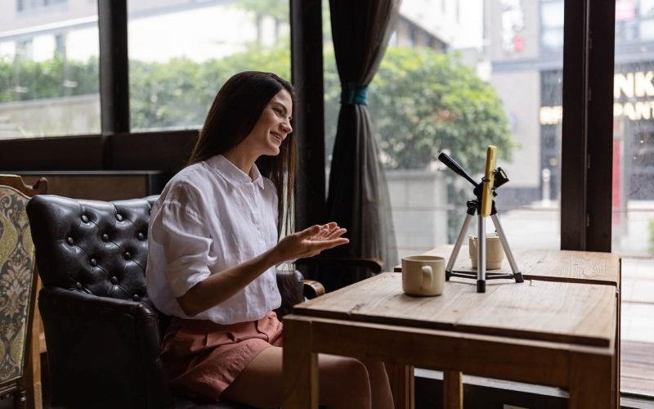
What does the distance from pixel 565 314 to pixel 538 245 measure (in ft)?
4.39

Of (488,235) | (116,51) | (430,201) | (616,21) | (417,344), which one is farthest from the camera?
(116,51)

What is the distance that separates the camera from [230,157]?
1630 millimetres

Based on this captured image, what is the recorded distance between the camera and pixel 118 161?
10.7 feet

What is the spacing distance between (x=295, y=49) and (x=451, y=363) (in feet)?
6.46

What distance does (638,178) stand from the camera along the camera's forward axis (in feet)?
7.16

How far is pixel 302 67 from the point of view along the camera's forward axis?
9.04 feet

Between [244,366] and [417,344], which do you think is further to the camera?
[244,366]

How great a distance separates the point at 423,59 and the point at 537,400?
56.4 inches

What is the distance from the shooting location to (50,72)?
11.8 ft

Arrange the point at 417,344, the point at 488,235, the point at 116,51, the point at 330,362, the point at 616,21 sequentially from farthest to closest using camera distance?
the point at 116,51
the point at 616,21
the point at 488,235
the point at 330,362
the point at 417,344

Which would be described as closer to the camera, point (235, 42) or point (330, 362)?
point (330, 362)

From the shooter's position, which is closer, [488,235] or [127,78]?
[488,235]

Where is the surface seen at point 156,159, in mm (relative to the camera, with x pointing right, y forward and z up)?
(-871, 3119, 228)

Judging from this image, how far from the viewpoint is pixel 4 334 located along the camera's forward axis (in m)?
2.07

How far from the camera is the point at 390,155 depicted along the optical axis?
268 centimetres

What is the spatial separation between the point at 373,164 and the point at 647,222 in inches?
41.3

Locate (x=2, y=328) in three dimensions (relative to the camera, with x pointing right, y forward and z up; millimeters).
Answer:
(-1094, 2055, -417)

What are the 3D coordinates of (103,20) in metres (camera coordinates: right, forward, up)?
(-1.21, 3.29, 0.99)

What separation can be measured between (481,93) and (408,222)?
0.63 metres

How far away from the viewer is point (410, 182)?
8.76 ft

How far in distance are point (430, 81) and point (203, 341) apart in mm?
1631

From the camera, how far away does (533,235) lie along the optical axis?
241 cm
